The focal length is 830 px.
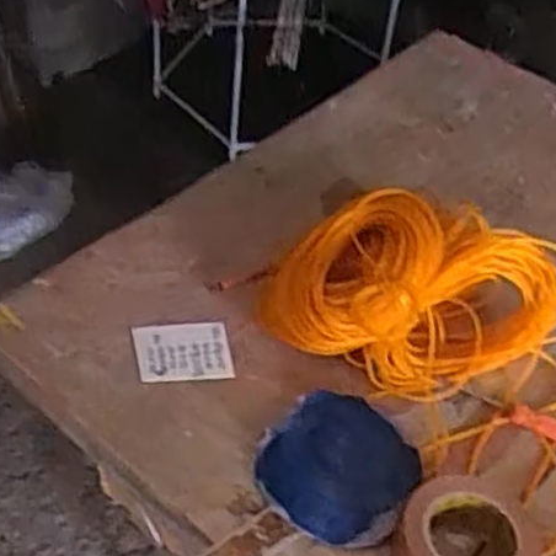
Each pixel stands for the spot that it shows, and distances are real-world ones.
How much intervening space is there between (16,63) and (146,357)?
1987 mm

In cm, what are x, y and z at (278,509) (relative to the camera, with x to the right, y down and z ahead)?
(0.0, 21.4, 75.6)

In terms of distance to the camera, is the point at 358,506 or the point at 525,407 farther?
the point at 525,407

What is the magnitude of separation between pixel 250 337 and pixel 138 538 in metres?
0.776

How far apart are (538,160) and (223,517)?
27.61 inches

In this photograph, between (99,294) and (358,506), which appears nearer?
(358,506)

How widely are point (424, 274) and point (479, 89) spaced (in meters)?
0.522

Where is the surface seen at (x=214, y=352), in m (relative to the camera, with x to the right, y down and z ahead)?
(-0.069, 0.081, 0.891)

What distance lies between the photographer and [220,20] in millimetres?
2412

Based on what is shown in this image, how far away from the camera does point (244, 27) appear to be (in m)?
2.453

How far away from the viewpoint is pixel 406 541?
0.728 m

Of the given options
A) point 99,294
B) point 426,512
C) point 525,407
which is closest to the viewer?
point 426,512

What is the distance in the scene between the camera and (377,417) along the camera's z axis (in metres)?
0.835

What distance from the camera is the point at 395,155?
1107mm

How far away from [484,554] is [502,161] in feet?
1.917

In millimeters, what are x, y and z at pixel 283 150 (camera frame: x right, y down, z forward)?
(4, -167, 1144)

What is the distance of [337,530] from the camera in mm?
748

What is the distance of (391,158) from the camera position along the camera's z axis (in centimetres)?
110.4

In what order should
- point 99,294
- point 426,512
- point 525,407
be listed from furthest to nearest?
point 99,294 > point 525,407 > point 426,512

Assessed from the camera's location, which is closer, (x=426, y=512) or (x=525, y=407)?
(x=426, y=512)

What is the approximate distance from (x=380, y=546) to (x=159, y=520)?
0.961 ft

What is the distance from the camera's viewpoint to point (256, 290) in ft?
3.074

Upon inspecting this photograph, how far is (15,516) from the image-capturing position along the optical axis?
153.1cm
